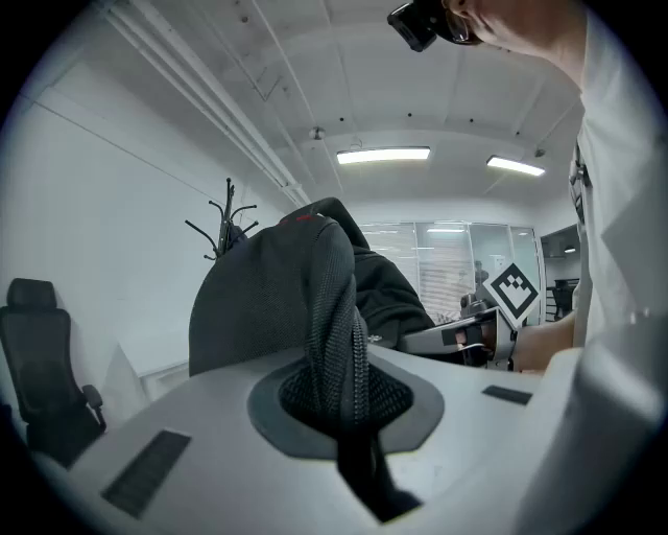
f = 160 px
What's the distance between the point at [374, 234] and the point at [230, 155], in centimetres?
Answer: 263.6
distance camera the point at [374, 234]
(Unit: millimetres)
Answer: 2894
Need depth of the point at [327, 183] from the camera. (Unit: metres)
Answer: 3.089
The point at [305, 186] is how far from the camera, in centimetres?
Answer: 306.8
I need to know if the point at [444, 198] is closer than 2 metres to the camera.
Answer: Nope
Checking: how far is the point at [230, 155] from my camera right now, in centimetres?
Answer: 160.1
